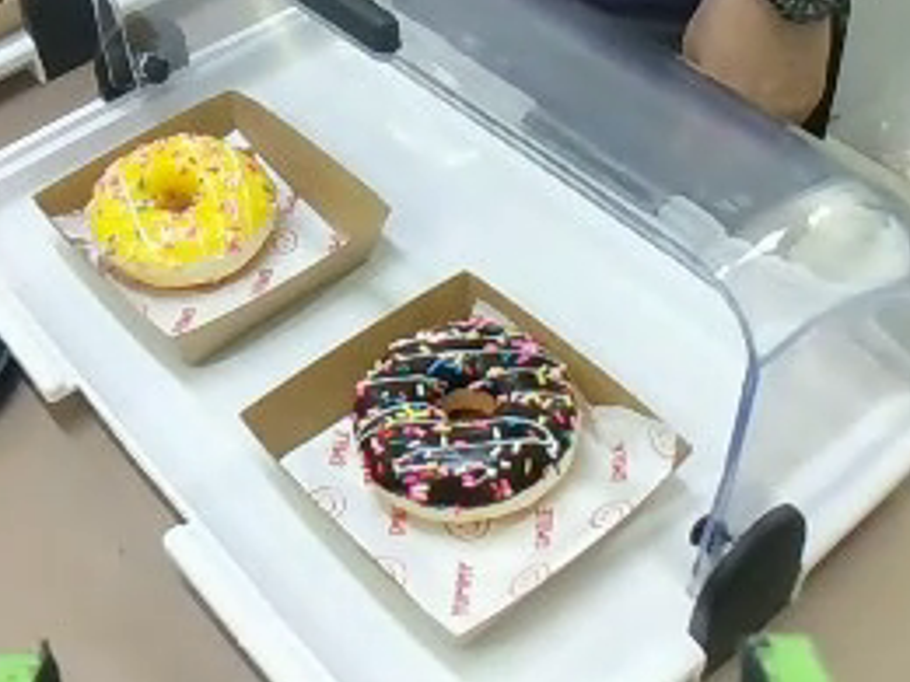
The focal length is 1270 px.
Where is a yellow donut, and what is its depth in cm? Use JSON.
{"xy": [183, 204], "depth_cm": 63.6}
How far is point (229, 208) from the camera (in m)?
0.62
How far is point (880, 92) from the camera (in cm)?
190.4
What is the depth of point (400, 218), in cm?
64.6
